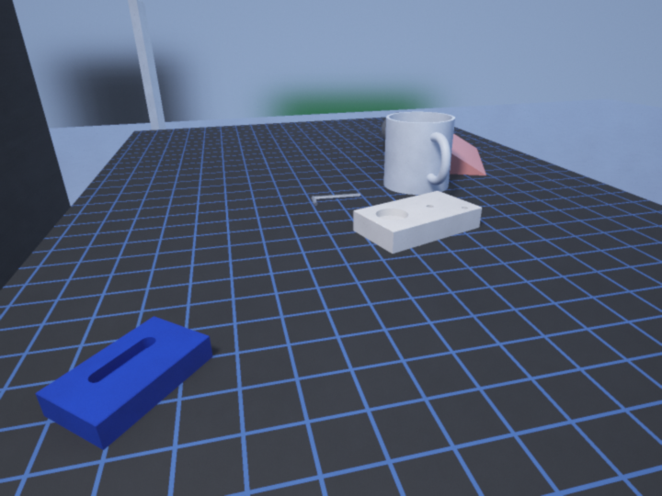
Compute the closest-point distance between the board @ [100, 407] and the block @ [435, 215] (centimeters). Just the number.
18.3
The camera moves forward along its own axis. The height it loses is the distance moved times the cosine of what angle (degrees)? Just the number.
64
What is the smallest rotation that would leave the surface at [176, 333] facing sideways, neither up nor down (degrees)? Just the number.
90
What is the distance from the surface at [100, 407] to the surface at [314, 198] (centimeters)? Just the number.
33.8
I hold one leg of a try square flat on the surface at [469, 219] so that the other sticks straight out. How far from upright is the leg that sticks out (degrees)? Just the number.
90
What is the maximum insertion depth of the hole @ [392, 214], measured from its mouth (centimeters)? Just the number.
0.7
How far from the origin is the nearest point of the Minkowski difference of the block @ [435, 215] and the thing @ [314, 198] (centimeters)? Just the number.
7.7
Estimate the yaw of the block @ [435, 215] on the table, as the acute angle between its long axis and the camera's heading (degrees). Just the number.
59
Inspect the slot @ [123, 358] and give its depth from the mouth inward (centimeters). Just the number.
0.7
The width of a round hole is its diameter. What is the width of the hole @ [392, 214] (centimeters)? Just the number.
3.0
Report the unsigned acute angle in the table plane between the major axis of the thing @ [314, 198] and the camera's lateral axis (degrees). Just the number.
9
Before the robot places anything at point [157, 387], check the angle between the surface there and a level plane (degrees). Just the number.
90
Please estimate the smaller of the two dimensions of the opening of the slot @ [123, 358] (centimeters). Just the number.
0.9
